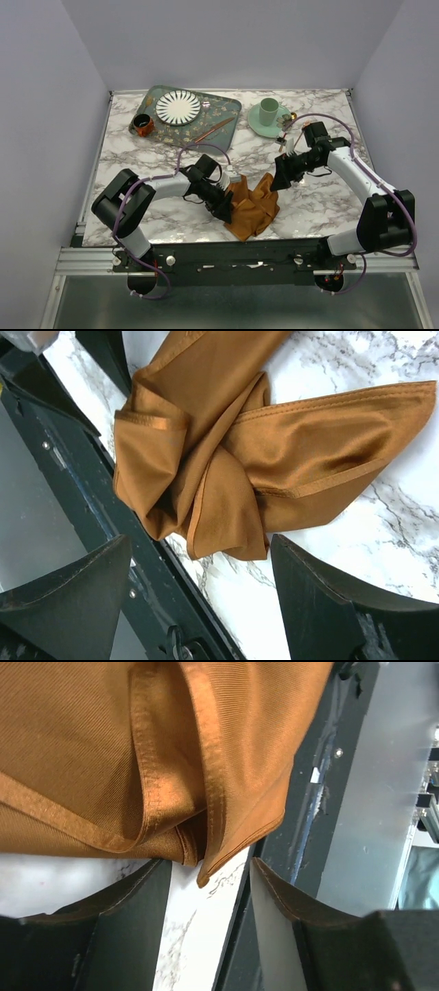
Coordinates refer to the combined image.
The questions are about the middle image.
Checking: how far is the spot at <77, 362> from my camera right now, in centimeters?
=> About 35.7 cm
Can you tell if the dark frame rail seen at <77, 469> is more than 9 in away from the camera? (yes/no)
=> Yes
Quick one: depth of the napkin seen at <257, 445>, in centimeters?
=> About 23.7 cm
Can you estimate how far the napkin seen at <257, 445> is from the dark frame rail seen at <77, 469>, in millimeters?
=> About 271 mm
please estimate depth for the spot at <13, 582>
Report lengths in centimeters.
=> About 61.1 cm
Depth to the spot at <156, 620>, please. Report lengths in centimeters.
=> About 37.0 cm
